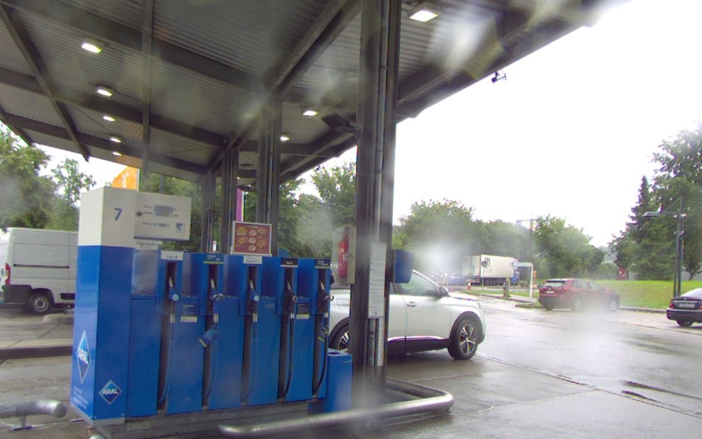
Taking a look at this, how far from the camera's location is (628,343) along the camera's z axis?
13097mm

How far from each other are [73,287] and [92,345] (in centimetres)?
63

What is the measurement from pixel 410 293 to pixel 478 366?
1.46m

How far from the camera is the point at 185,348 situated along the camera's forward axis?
4.78m

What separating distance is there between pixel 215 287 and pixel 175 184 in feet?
160

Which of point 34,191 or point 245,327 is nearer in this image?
point 245,327

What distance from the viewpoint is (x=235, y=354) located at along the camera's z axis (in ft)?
16.6

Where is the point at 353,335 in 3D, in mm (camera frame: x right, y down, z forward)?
(17, 1223, 6420)

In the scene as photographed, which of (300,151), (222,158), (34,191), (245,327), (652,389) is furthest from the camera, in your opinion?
(34,191)

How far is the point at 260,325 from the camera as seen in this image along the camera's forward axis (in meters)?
5.27

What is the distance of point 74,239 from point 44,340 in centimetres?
525

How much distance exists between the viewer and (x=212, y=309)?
484 cm

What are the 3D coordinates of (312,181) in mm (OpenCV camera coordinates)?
(-4417, -4109, 66238)

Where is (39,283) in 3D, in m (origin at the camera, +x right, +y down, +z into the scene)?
(-9.07, 1.74, 16.03)

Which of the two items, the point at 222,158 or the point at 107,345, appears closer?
the point at 107,345

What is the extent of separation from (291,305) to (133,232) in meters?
1.68

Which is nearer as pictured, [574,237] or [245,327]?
[245,327]

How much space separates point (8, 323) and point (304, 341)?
10.1 metres

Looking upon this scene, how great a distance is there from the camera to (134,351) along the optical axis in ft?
14.7

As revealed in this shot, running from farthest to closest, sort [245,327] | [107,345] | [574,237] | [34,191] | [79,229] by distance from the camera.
[574,237] > [34,191] > [245,327] > [79,229] > [107,345]

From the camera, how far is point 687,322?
2183cm

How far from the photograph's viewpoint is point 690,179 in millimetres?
56074

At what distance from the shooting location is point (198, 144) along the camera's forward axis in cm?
1968
